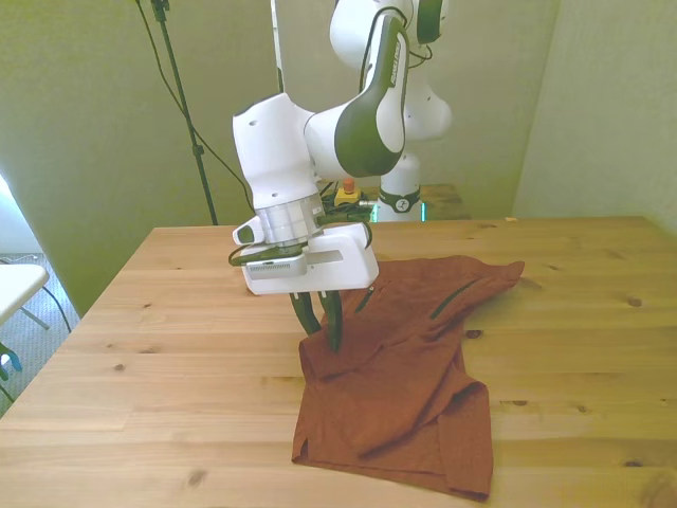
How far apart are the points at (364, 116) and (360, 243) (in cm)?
15.0
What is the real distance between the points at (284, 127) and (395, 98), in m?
0.15
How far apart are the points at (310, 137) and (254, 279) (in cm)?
21.6
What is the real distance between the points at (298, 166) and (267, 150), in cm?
4.3
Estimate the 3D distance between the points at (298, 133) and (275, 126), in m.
0.03
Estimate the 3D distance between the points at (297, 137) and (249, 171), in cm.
7.3
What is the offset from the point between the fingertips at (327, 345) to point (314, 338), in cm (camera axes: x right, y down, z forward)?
-1.8, -1.1, -0.2
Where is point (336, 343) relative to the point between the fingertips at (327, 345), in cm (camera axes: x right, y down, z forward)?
1.4, -0.7, -2.0
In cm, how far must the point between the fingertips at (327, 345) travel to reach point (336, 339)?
2.8
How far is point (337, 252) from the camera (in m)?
0.52
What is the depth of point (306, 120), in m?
0.56
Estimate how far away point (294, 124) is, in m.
0.51
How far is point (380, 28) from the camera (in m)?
0.58
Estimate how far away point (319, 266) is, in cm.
54.2
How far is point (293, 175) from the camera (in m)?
0.51
